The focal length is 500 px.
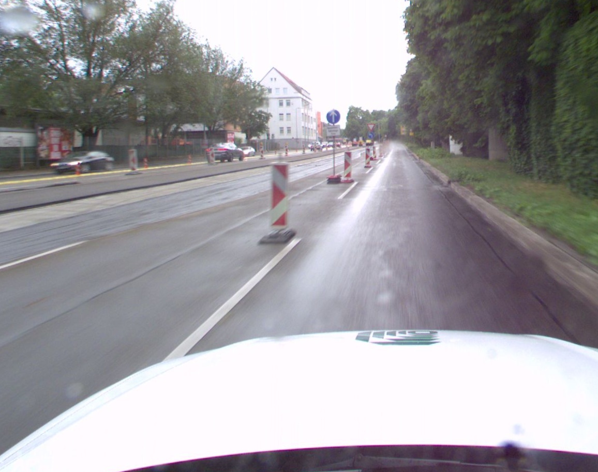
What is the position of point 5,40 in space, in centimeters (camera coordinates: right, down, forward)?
(-2404, -1646, 4485)

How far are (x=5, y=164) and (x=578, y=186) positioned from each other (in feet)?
125

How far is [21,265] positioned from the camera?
24.7 feet

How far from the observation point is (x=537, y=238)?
6981 mm

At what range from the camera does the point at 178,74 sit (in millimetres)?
49396

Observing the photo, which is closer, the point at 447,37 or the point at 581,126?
the point at 581,126

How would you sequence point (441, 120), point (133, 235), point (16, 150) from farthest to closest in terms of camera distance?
1. point (441, 120)
2. point (16, 150)
3. point (133, 235)

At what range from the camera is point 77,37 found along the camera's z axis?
41.7 m

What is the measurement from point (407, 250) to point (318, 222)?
10.9 feet

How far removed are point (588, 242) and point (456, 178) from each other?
506 inches

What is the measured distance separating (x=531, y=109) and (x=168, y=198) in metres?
13.5

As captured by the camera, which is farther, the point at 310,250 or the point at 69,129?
the point at 69,129

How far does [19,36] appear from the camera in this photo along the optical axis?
147ft

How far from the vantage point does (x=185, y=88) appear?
160ft

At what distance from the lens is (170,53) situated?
47.1 m

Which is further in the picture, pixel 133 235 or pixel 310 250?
pixel 133 235

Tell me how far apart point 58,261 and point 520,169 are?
17285mm

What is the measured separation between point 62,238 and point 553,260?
26.6ft

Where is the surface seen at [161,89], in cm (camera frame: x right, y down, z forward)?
(-1244, -1371, 4827)

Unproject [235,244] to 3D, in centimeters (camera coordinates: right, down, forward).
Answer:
(-91, 7, 843)

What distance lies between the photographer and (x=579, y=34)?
31.1ft

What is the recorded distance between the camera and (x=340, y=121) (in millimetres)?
19620

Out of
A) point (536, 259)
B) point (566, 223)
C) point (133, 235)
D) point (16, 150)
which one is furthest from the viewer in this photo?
point (16, 150)
